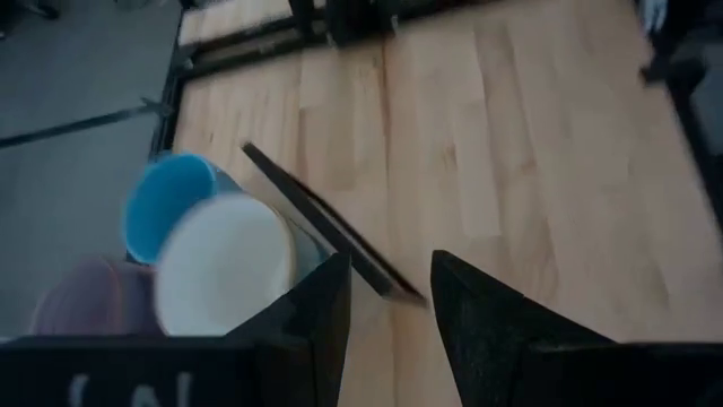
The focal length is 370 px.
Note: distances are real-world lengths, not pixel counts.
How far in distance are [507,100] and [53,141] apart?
9.042 ft

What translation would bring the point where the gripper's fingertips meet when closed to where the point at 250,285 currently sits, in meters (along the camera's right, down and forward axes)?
(-0.072, 0.023, 0.088)

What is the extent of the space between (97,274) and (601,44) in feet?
1.954

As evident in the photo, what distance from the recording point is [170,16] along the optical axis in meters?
2.342

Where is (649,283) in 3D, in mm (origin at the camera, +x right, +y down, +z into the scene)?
(289, 77, 367)

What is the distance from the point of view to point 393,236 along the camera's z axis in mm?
463

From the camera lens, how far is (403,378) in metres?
0.404

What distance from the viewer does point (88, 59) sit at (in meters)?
2.449

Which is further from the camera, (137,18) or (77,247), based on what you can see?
(137,18)

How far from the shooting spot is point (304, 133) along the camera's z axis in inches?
22.04

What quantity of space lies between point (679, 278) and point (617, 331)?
8.1 centimetres

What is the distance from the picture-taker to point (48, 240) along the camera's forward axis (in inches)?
76.12

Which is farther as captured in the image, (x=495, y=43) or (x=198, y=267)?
(x=495, y=43)

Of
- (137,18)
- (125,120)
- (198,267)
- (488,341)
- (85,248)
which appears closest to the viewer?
(488,341)

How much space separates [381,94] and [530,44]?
214 mm

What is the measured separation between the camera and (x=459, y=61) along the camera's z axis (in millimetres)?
521

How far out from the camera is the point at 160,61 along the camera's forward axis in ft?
7.247

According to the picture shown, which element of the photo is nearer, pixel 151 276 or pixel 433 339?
pixel 151 276

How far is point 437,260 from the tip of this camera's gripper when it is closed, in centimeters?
1.4

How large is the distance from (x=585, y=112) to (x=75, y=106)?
286.0 centimetres

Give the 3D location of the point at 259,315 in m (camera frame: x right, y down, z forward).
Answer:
(-0.019, 0.020, 0.067)

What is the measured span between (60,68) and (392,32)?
296.7 cm

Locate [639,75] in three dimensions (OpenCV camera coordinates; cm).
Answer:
(33.4, -16.0, 43.8)

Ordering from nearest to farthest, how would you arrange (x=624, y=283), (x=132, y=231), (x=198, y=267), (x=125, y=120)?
(x=198, y=267) < (x=132, y=231) < (x=624, y=283) < (x=125, y=120)

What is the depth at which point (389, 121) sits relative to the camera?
0.522 m

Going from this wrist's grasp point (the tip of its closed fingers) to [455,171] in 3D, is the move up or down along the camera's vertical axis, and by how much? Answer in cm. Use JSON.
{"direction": "up", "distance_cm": 6.5}

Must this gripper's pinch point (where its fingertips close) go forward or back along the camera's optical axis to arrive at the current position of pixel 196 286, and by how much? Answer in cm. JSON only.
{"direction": "forward", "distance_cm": 9.8}
